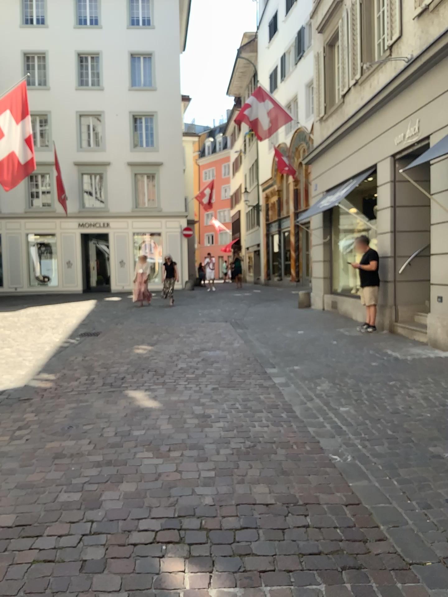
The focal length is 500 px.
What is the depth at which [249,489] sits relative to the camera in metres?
2.78

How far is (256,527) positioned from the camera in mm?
2398

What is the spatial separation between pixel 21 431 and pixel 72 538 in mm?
1740

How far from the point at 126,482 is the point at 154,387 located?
2095 mm

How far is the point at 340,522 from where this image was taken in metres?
2.45

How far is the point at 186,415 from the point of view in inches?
161

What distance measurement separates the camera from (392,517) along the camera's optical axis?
2.51 meters

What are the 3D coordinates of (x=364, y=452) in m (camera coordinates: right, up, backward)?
(0.94, -1.05, -3.35)

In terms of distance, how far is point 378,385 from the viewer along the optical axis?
4859mm

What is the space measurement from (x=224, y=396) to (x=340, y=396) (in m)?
1.08

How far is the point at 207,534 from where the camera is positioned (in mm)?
2338

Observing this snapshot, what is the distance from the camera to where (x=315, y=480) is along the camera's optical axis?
2.92m

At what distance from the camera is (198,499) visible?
8.75 feet

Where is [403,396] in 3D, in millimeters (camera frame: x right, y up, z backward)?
(1606, -897, -4465)

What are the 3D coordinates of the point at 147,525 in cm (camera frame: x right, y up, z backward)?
(-38, -111, -241)
